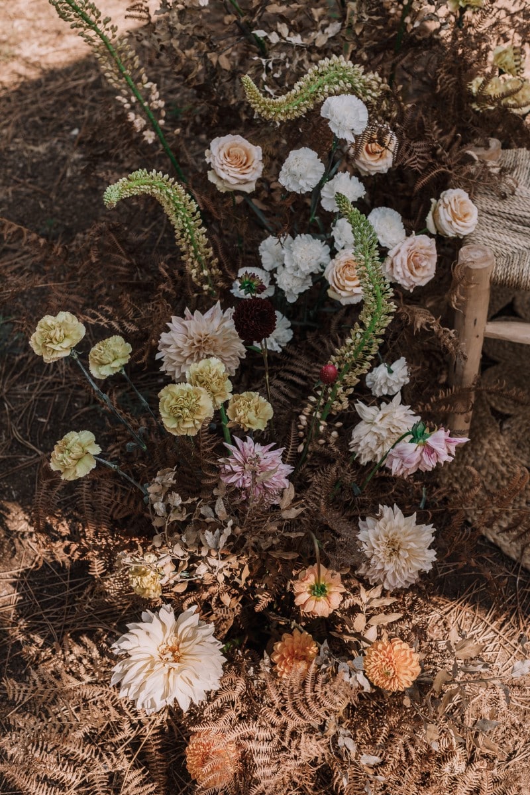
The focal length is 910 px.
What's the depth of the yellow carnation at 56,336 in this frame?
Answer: 1.025 metres
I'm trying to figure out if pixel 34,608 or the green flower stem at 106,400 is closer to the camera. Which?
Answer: The green flower stem at 106,400
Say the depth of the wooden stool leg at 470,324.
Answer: 1.181 metres
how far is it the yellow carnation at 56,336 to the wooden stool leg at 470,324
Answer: 0.525 metres
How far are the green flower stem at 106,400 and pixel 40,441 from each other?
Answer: 0.357 metres
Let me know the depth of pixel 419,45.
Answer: 1.284 metres
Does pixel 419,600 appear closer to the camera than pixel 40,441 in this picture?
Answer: Yes
